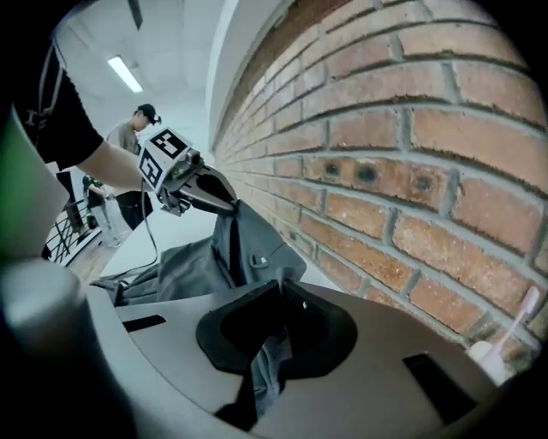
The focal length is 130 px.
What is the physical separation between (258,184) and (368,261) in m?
0.447

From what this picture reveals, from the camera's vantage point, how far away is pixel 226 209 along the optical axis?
8.44 inches

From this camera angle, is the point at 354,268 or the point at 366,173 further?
the point at 354,268

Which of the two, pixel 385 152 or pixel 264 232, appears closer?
pixel 385 152

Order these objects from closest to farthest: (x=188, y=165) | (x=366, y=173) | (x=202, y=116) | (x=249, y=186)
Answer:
(x=366, y=173) → (x=188, y=165) → (x=249, y=186) → (x=202, y=116)

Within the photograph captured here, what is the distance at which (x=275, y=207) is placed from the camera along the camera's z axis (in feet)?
1.340

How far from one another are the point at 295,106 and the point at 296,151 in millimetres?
100

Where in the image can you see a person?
(127, 136)

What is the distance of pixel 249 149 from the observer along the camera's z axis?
1.673 ft

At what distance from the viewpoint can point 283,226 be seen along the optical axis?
15.17 inches

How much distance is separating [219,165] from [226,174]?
0.634 m

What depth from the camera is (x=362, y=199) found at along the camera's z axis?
6.44 inches

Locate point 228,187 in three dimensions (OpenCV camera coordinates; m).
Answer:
(-0.106, -0.063, 0.241)

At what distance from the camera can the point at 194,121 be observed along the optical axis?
219.8 cm

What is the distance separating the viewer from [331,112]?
16.3 cm

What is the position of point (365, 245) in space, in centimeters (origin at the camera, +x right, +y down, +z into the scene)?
(12.6, 4.0, 17.3)

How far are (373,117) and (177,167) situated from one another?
0.300 meters

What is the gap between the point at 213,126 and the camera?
1.098m
